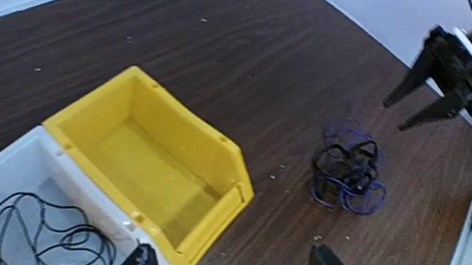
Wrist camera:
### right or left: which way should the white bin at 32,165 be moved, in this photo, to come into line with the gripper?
Right

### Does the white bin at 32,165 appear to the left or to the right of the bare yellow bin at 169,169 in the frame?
Left

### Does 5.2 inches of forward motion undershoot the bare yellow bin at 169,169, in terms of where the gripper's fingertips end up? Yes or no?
Yes

